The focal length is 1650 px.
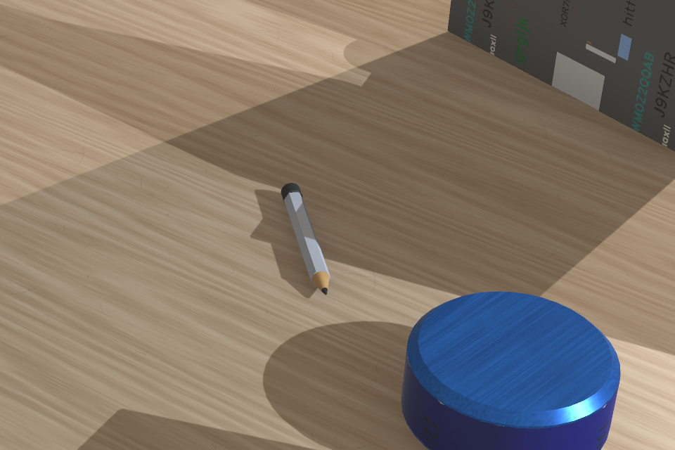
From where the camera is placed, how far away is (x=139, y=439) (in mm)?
647

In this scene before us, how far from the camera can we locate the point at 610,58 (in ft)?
2.862

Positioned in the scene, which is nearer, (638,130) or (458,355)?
(458,355)

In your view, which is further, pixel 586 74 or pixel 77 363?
pixel 586 74

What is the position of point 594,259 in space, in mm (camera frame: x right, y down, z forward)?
(120, 16, 773)

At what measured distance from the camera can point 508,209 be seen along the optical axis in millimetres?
804

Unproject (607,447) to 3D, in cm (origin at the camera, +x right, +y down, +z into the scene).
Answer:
(10.8, 8.9, 66.2)

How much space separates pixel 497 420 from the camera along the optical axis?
622mm

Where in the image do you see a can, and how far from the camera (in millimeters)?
(508, 376), 639 millimeters

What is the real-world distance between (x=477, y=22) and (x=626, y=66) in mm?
107

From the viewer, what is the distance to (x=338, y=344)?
0.706 m

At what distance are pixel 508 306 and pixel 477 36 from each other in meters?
0.300

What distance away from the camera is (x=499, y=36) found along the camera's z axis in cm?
92.9

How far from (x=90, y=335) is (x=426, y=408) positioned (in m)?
0.153

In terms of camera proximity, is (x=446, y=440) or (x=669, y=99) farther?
(x=669, y=99)

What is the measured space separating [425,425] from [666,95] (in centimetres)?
28.8

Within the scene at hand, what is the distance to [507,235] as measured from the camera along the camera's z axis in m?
0.785

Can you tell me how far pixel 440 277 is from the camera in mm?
753
